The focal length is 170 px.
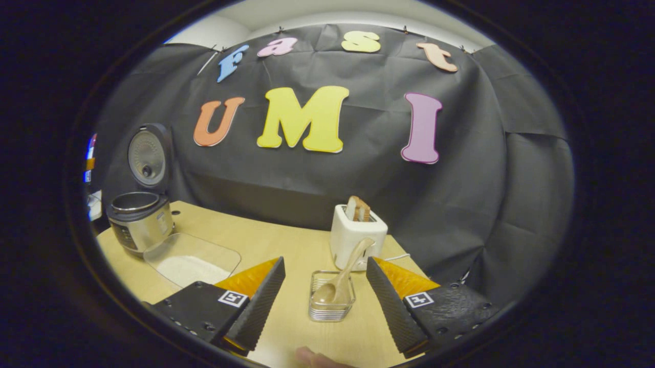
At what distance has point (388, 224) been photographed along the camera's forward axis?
0.657m

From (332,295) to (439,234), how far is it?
1.894ft

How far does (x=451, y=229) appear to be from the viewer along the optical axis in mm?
560

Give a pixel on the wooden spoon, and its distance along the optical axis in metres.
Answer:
[344,278], 0.277 metres

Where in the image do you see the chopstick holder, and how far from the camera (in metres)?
(331, 299), 0.243 metres

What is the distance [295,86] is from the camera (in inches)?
22.04

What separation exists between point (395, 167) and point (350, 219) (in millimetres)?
269

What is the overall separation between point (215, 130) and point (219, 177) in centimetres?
28.1

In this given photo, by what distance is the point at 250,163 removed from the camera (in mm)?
647

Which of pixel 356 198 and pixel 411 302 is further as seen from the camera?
pixel 356 198

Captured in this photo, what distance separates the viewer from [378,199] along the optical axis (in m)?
0.610

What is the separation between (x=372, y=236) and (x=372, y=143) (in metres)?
0.360

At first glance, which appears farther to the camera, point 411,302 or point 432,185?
point 432,185

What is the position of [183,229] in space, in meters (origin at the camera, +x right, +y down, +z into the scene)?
(-0.548, 0.136, 0.476)

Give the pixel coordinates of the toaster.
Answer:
[357,240]

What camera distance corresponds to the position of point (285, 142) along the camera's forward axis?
2.005 feet

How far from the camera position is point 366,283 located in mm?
388

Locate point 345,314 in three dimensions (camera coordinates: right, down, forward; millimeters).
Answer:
(41, 243, 242)

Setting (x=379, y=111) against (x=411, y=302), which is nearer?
(x=411, y=302)

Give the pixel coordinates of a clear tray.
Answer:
(192, 258)

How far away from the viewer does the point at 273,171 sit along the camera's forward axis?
2.097ft
